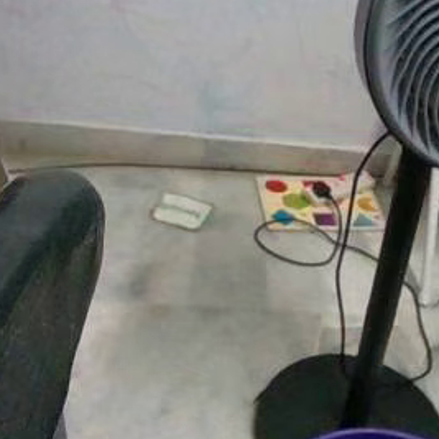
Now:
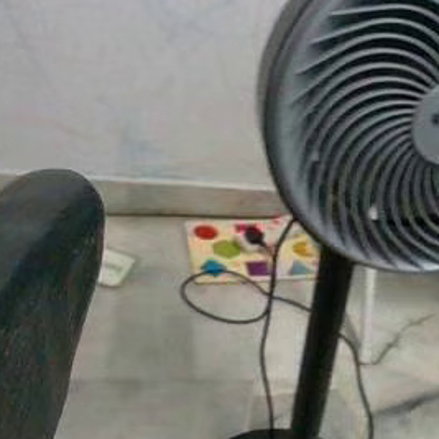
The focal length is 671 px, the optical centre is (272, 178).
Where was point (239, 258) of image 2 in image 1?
[307, 210]
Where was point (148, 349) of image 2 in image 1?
[227, 283]
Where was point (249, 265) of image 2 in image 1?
[316, 216]
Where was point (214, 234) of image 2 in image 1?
[284, 188]
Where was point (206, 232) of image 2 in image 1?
[276, 186]
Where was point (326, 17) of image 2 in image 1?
out of view
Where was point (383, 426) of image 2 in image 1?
out of view
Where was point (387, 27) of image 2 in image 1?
out of view
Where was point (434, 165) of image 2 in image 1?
out of view
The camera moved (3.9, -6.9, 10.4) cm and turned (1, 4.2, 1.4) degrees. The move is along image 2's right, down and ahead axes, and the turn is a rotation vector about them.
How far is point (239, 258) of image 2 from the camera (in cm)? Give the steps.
In image 1: (307, 210)
Lens distortion: small
Corrected for the turn = (307, 210) rotated by (-1, -4.2, -1.4) degrees = (259, 221)
Disparity in y = 221 - 258 = -37 px
Pixels from centre = 221 - 178 = 43 px
Depth = (focal length * move down - pixels from centre * move ahead) / disparity = (671 * (-6.9) - 43 * 10.4) / (-37) = (-4629.9 - 447.2) / (-37) = -5077.1 / (-37) = 137.2 cm
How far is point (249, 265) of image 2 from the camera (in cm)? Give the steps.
In image 1: (316, 216)
Lens distortion: small
Corrected for the turn = (316, 216) rotated by (-1, -4.2, -1.4) degrees = (268, 227)
Disparity in y = 227 - 265 = -38 px
Pixels from centre = 227 - 178 = 49 px
Depth = (focal length * move down - pixels from centre * move ahead) / disparity = (671 * (-6.9) - 49 * 10.4) / (-38) = (-4629.9 - 509.6) / (-38) = -5139.5 / (-38) = 135.2 cm
